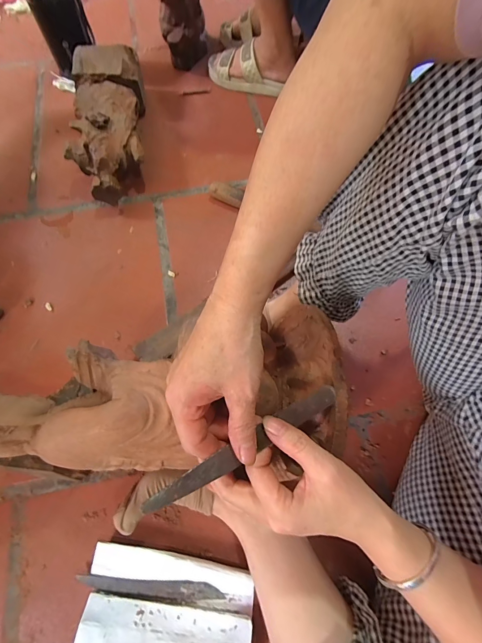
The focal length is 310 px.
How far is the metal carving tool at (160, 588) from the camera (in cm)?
40.3
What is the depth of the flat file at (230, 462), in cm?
24.6
